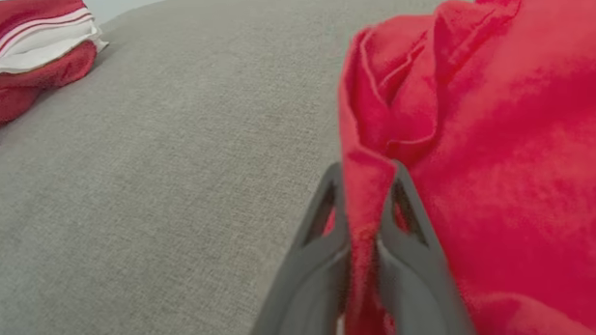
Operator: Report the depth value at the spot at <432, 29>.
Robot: 15.2 centimetres, roughly.
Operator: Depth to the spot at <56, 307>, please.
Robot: About 23.8 centimetres.
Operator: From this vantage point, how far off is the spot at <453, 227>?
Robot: Estimated at 12.0 centimetres.
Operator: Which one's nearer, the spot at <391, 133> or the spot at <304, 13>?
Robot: The nearer one is the spot at <391, 133>.
